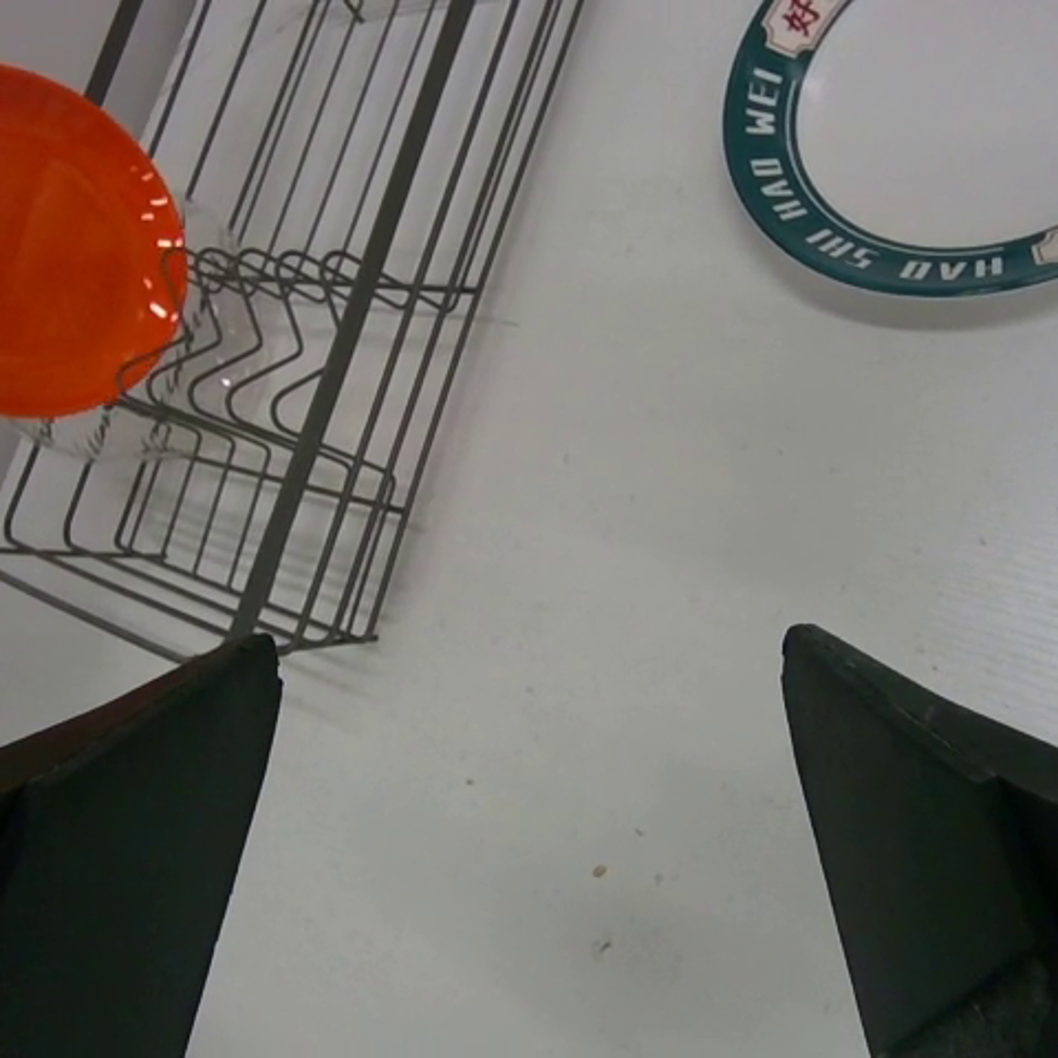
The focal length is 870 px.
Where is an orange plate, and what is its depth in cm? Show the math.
Location: (42, 309)
Edge pixels: (17, 71), (17, 415)
Size in the image = 415 - 71 = 344 px
Actual size ≈ 14.8 cm
Distance from the camera = focal length * actual size / size in the image = 870 * 14.8 / 344 = 37.4 cm
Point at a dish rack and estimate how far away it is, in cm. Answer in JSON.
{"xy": [358, 133], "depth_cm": 51.5}
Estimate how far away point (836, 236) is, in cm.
33.8
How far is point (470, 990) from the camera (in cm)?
35.1
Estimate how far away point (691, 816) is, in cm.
32.5
